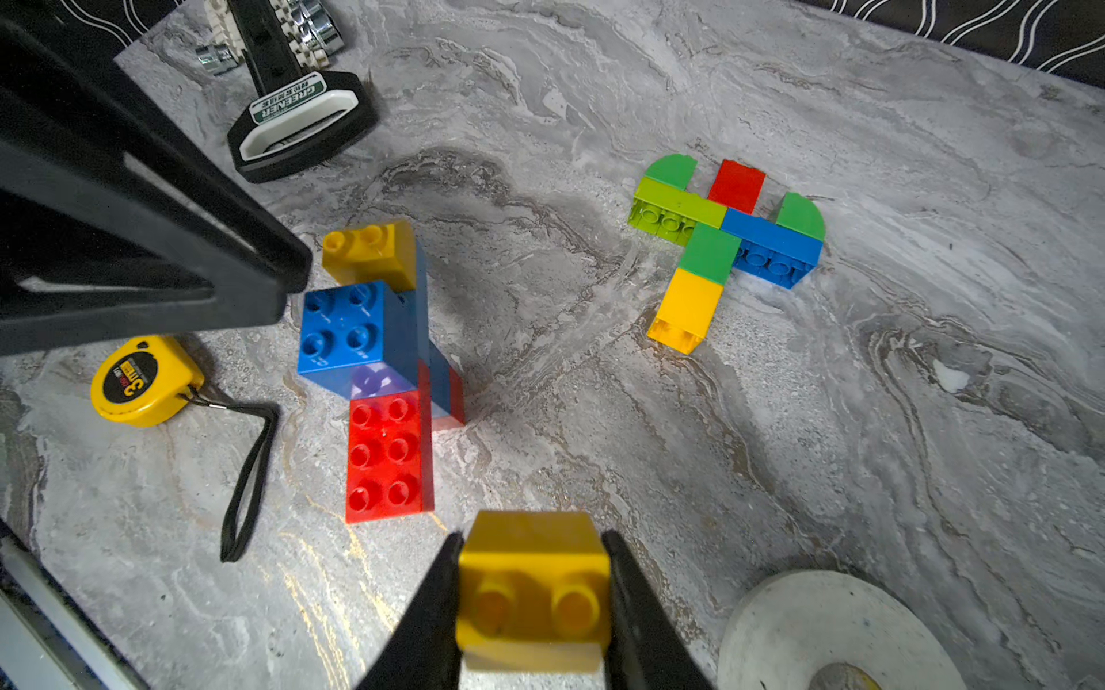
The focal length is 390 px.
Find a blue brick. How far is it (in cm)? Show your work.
Pixel: (358, 334)
Opposite edges: (355, 285), (358, 398)
Apparent size = √((358 - 355)² + (398 - 285)²) = 113 px
Real size ≈ 4.5 cm
Depth = focal length · real size / apparent size = 390 · 4.5 / 113 = 15.5 cm
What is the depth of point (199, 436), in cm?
27.2
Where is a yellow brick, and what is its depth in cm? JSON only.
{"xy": [535, 559], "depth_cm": 8.2}
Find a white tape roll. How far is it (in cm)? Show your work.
Pixel: (815, 619)
Opposite edges: (726, 630), (928, 630)
Apparent size = 928 - 726 = 202 px
Real size ≈ 10.4 cm
Depth = focal length · real size / apparent size = 390 · 10.4 / 202 = 20.1 cm
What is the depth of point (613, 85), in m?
0.364
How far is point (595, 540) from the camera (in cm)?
8.9
